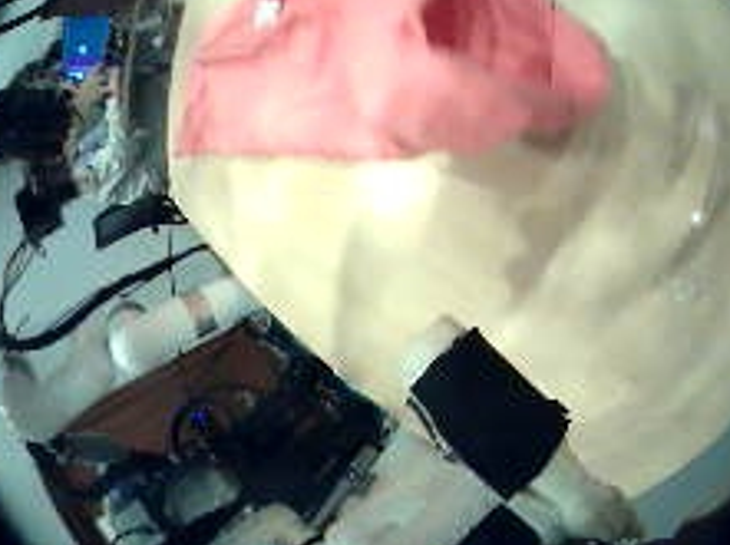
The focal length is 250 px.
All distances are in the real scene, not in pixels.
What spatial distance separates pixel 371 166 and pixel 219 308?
40.5 cm

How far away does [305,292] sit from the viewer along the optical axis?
355 millimetres

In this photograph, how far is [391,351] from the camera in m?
0.30

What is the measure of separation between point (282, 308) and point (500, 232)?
35.1 centimetres

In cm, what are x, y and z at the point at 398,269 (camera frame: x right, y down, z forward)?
(3.3, -0.3, 24.9)

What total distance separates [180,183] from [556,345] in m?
0.80

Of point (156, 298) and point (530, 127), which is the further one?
point (156, 298)

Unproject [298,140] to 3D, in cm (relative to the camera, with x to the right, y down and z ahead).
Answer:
(-7.3, -14.2, 24.2)

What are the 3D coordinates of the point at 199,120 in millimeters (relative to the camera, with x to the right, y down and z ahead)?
(-287, -253, 328)

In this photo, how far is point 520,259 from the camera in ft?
0.58

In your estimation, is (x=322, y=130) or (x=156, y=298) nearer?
(x=322, y=130)

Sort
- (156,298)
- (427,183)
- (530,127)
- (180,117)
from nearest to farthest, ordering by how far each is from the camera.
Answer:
(530,127) → (427,183) → (180,117) → (156,298)

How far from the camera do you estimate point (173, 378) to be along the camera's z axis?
1.31 m

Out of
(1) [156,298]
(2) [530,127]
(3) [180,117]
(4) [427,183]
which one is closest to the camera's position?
(2) [530,127]

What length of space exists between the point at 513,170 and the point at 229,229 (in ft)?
1.50

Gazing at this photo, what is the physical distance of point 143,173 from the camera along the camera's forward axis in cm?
98.9

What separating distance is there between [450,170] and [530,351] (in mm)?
176

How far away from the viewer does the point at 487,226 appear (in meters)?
0.18

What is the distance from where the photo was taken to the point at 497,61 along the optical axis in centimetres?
11.7

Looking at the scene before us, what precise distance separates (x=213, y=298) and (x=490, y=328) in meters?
0.47

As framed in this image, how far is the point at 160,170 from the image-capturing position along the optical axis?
3.484 ft

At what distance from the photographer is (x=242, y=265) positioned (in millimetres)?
445

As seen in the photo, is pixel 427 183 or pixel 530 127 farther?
pixel 427 183
